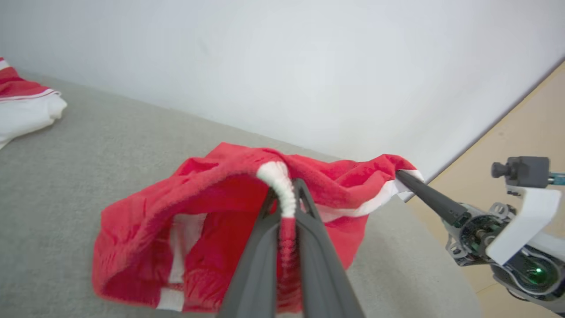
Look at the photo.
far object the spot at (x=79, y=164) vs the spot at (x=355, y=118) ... the spot at (x=355, y=118)
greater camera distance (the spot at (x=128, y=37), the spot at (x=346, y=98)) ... the spot at (x=346, y=98)
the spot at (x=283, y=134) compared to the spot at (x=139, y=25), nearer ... the spot at (x=139, y=25)
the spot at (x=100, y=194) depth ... 19.4 cm
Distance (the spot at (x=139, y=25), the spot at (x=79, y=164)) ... 31.8 cm
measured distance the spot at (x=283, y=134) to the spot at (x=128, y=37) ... 44.9 cm
